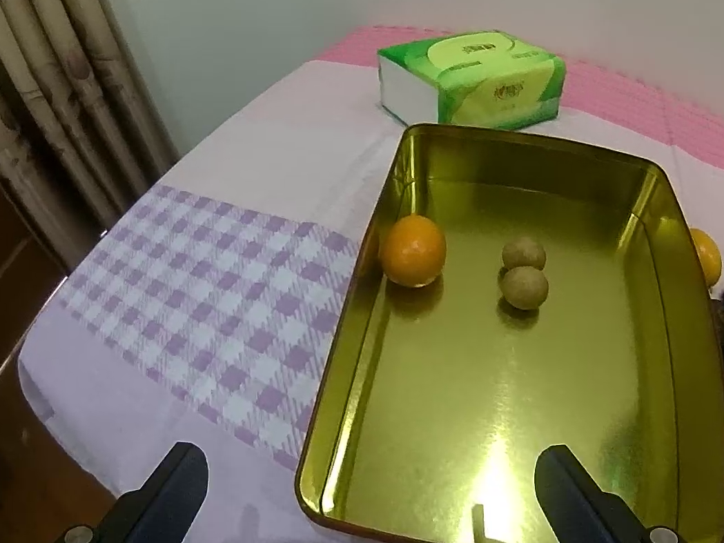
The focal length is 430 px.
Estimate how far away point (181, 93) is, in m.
0.813
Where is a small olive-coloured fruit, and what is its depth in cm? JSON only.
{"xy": [523, 285], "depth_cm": 21.2}
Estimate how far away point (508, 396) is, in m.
0.202
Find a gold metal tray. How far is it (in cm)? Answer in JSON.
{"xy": [446, 390], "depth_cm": 20.8}
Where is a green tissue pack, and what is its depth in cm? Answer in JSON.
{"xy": [488, 79], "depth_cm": 26.8}
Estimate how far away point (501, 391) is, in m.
0.203
